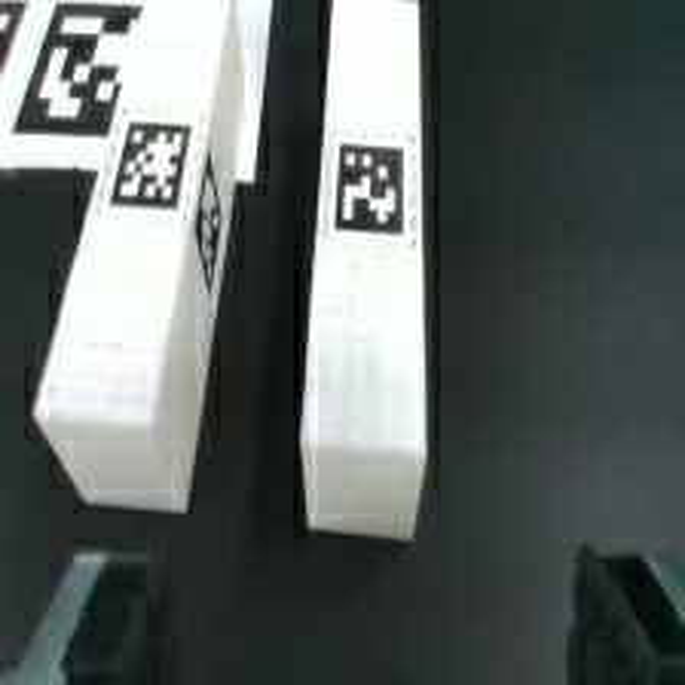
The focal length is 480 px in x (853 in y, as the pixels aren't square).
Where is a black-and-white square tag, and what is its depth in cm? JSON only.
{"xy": [154, 157], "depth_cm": 14.8}
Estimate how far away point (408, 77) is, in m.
0.158
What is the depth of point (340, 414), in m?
0.117
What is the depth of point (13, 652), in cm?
12.9
